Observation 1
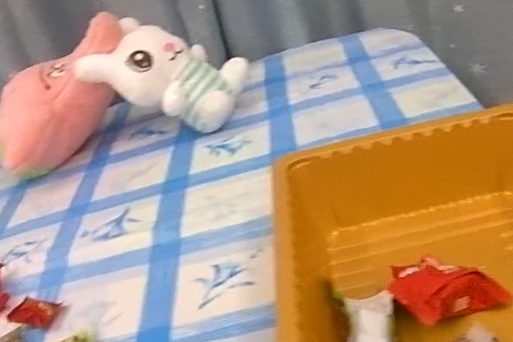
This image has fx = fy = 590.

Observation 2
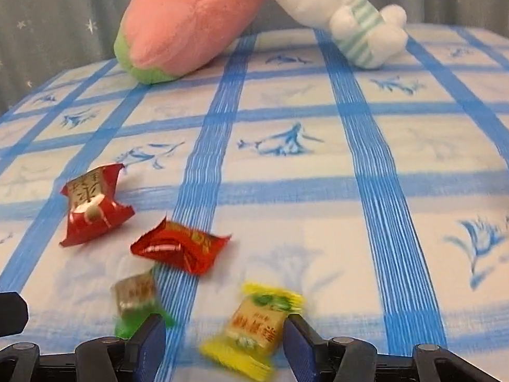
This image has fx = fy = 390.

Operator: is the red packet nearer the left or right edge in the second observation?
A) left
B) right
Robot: A) left
